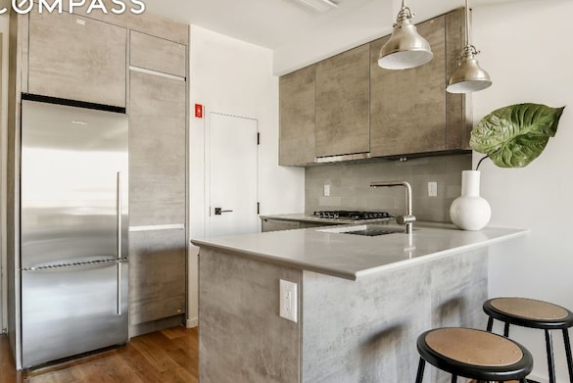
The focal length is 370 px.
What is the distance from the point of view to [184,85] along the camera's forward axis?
331 cm

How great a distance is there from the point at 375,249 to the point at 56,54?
2.64 meters

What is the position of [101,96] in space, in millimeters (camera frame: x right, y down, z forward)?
(-1416, -727, 2858)

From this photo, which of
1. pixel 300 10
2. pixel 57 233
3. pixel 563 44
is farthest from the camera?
pixel 300 10

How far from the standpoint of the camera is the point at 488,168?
2388 millimetres

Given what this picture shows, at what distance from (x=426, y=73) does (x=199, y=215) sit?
2.23 metres

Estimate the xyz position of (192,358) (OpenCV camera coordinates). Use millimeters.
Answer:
(-677, 1202, 2639)

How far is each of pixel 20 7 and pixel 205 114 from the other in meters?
1.47

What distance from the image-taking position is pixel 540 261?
218cm

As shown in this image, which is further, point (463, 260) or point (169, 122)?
point (169, 122)

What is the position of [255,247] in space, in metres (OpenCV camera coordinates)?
(-0.13, 0.23, 1.52)

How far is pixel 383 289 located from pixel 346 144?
1883 mm

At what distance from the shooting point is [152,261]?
310 centimetres

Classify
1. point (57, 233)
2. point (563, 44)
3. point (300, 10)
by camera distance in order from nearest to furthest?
point (563, 44)
point (57, 233)
point (300, 10)

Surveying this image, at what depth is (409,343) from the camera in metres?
1.76

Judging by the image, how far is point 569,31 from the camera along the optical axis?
6.87 ft

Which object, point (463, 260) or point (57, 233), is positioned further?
point (57, 233)

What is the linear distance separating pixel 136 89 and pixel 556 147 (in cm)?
301

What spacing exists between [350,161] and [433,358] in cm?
230

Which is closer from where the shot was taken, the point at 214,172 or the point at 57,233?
the point at 57,233

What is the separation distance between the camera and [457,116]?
2.47 metres

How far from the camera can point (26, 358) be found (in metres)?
2.47

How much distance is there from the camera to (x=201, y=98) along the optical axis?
3403mm
